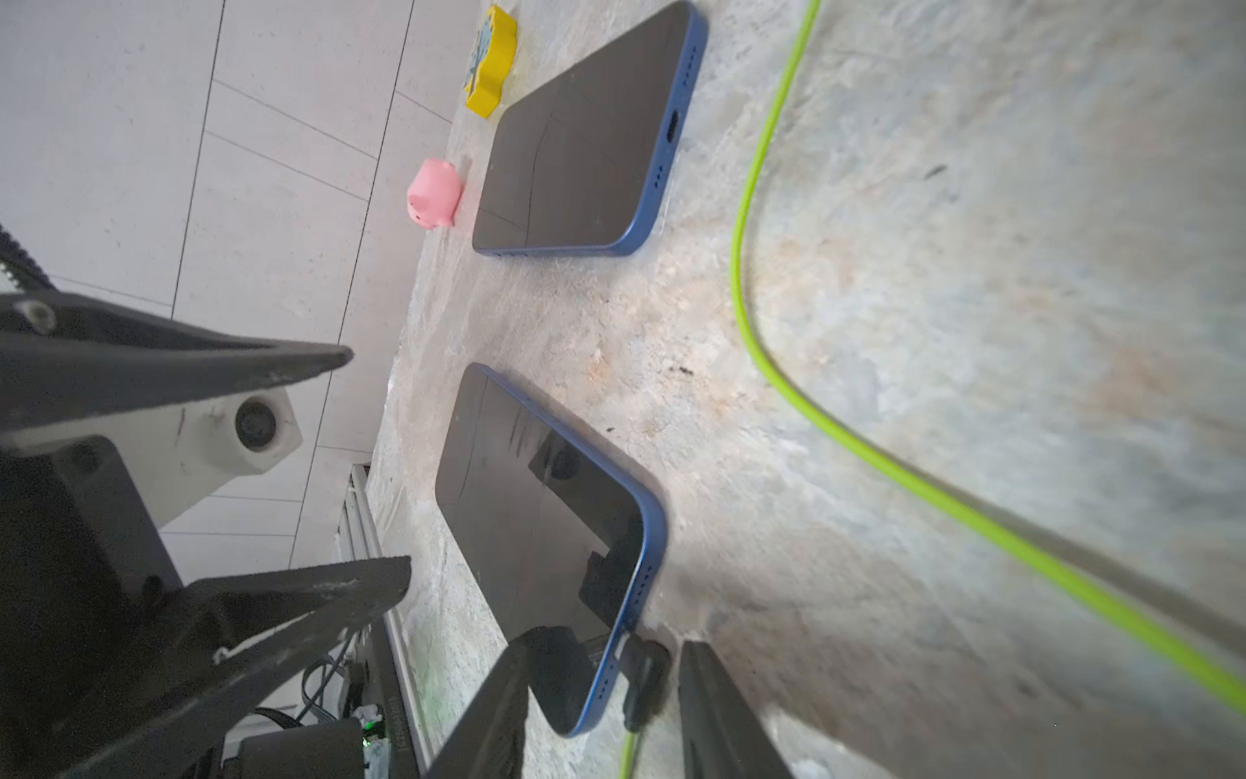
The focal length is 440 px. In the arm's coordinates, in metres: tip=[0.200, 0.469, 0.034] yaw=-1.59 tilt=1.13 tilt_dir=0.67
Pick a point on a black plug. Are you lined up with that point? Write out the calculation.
Black plug: pixel (646, 658)
Where the gripper would land if it went straight down: (654, 655)
Offset right in the image ≈ -0.002 m
Offset up in the image ≈ 0.000 m
Image right, in the arm's axes = (cos(yaw), sin(yaw)) = (cos(-1.59), sin(-1.59)) = (-0.019, -1.000)
Image up, in the arm's axes = (-sin(yaw), cos(yaw)) = (1.000, -0.019)
Move = offset right · image right + offset up · image up = -0.002 · (-0.019, -1.000) + 0.000 · (1.000, -0.019) = (0.000, 0.002) m
New position = tip + move = (0.200, 0.469) + (0.000, 0.002) = (0.200, 0.471) m
Distance to move = √(0.000² + 0.002²) = 0.002 m
Lined up (within 0.02 m)? 0.002 < 0.02, so yes
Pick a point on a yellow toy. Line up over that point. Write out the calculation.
Yellow toy: pixel (495, 39)
Where the gripper would land if it went straight down: (654, 655)
Offset right in the image ≈ -0.110 m
Offset up in the image ≈ 0.306 m
Image right, in the arm's axes = (cos(yaw), sin(yaw)) = (cos(-1.59), sin(-1.59)) = (-0.019, -1.000)
Image up, in the arm's axes = (-sin(yaw), cos(yaw)) = (1.000, -0.019)
Move = offset right · image right + offset up · image up = -0.110 · (-0.019, -1.000) + 0.306 · (1.000, -0.019) = (0.308, 0.104) m
New position = tip + move = (0.200, 0.469) + (0.308, 0.104) = (0.508, 0.573) m
Distance to move = √(0.308² + 0.104²) = 0.325 m
Lined up before the move (within 0.02 m)? 0.325 ≥ 0.02, so no
